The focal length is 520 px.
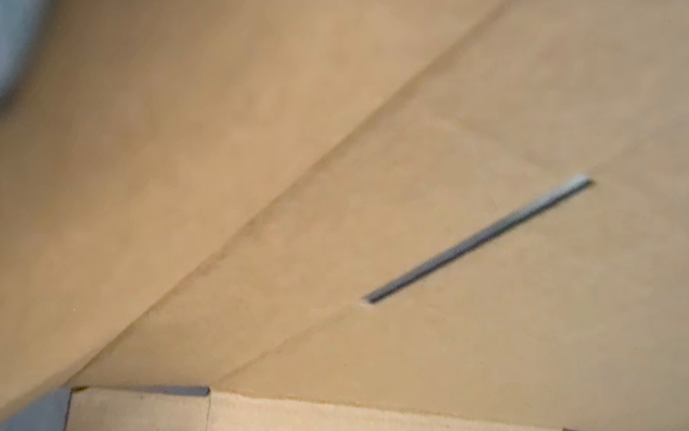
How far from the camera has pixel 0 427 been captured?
109 mm

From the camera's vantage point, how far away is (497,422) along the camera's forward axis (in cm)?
23.4

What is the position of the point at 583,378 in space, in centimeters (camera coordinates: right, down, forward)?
(7.4, 5.1, 20.2)

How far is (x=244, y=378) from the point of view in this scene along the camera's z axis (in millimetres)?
137

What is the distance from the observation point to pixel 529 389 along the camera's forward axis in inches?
7.94

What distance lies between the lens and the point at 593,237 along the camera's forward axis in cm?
10.1

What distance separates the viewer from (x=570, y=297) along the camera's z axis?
0.124 metres

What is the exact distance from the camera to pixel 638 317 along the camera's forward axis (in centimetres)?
14.2

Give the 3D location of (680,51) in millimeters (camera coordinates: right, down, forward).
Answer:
(30, -14, 63)

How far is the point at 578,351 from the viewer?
6.59 inches

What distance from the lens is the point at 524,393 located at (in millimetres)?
206
